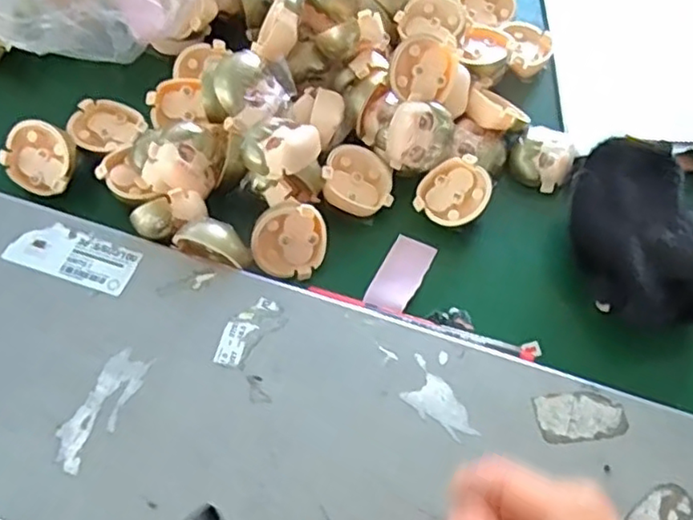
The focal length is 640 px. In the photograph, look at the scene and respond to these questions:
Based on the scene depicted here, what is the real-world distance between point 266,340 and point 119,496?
109mm

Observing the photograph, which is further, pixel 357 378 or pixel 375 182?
pixel 375 182

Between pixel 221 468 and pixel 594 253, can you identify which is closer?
pixel 221 468

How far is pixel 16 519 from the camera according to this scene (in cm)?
32.0

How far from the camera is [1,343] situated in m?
0.368

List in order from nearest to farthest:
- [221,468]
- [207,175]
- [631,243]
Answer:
[221,468] < [631,243] < [207,175]

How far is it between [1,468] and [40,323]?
0.081m

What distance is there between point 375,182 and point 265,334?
142 millimetres

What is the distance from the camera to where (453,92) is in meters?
0.448

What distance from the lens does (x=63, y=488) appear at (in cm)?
33.1

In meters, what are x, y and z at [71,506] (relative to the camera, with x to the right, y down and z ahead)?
(-0.137, 0.123, 0.326)

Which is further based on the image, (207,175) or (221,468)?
(207,175)

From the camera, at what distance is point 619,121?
485 millimetres

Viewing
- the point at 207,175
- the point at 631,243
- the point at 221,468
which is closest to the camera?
the point at 221,468

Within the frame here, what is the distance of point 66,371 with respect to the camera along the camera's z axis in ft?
1.183

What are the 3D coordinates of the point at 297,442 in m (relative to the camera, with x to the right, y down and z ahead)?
(-0.026, 0.097, 0.343)

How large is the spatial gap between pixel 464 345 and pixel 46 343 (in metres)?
0.238

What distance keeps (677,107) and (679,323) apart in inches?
8.36

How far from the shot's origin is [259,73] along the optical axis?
0.418 m

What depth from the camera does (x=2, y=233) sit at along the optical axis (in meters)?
0.403

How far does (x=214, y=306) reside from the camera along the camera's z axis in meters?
0.380

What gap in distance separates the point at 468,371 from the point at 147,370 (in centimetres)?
18.0

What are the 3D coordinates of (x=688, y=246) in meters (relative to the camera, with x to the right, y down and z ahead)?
(0.201, -0.008, 0.368)
